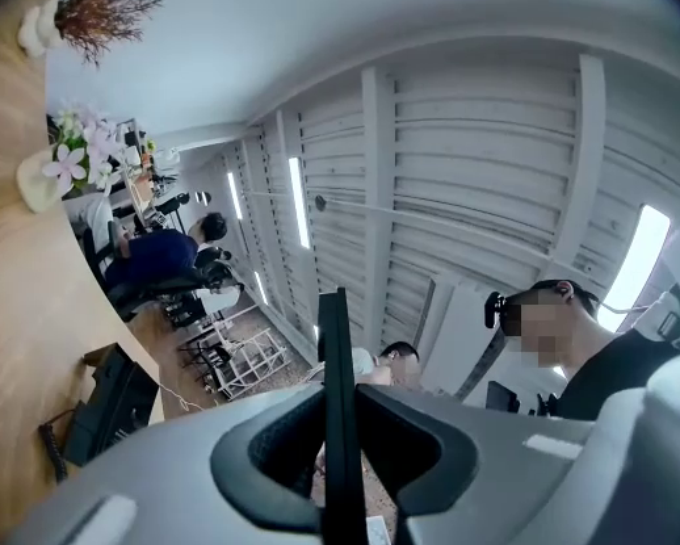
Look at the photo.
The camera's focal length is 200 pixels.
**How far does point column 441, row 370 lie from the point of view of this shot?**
About 208.2 centimetres from the camera.

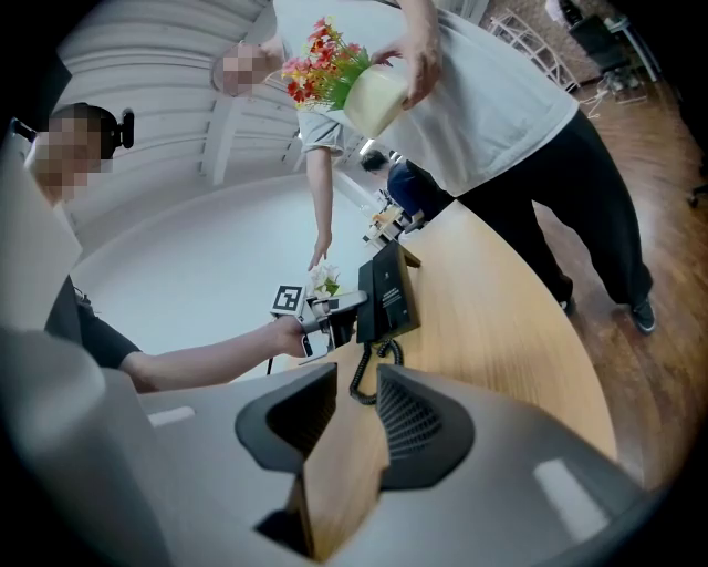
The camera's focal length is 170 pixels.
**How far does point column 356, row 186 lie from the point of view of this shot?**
About 395.5 centimetres from the camera.

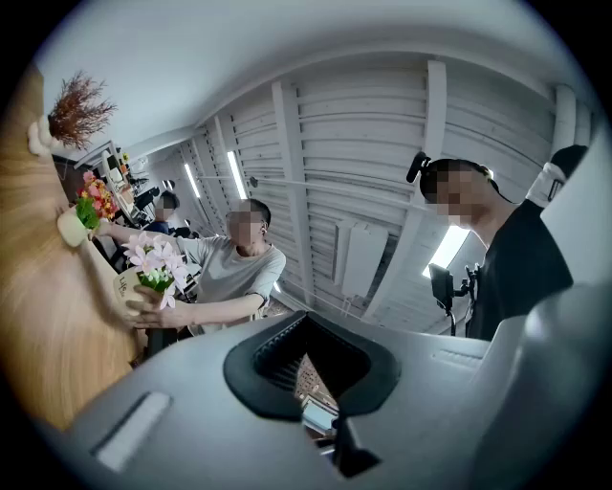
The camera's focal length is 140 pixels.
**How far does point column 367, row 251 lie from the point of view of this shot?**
About 195.9 centimetres from the camera.

